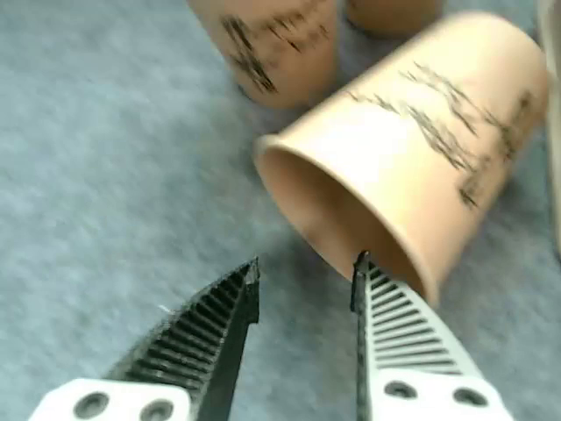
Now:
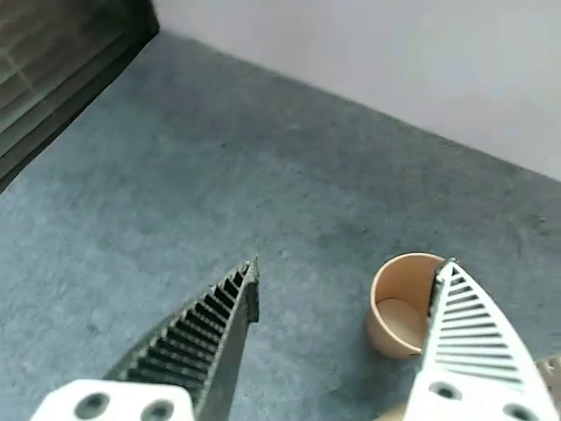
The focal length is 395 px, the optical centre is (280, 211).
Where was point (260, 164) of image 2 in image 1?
out of view
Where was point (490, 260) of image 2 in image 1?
out of view
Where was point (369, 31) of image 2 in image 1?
out of view
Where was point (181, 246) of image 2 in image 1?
[64, 32]
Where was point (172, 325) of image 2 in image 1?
on the gripper
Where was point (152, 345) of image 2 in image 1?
on the gripper
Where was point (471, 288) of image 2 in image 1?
on the gripper
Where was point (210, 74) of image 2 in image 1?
out of view
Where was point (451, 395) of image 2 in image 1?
on the gripper
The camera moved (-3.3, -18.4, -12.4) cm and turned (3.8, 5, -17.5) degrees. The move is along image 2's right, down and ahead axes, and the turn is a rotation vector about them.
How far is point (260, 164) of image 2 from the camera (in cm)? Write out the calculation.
Match in image 1: out of view, so can't triangulate
Estimated depth ≈ 43.8 cm
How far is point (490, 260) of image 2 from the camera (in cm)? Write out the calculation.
Match in image 1: out of view, so can't triangulate
Estimated depth ≈ 37.7 cm
